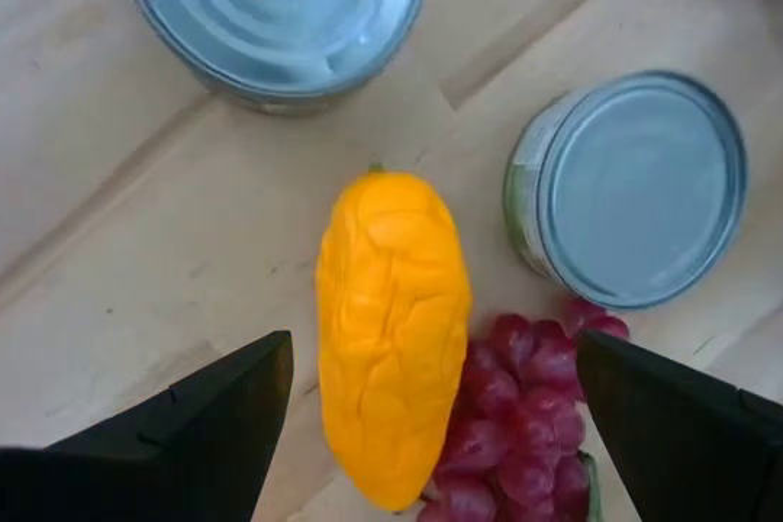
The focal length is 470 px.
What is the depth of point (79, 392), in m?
0.17
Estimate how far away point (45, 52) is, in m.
0.15
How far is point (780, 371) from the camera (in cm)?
24.3
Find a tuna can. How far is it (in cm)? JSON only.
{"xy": [632, 189], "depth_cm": 16.8}
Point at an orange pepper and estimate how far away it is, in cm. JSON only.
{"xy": [392, 348], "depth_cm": 14.1}
